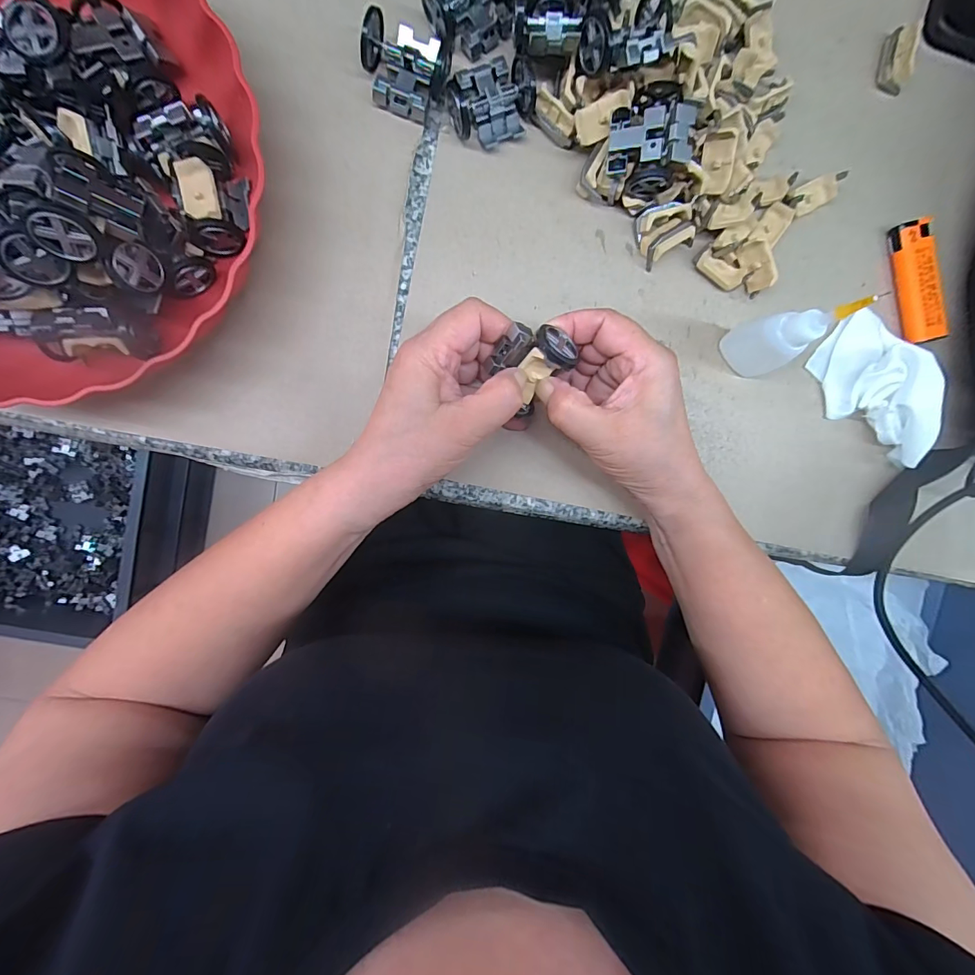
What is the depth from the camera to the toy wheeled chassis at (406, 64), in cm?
25.5
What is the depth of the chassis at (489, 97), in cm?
25.9
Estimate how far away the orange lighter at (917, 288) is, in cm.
29.7
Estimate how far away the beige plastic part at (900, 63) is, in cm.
28.5
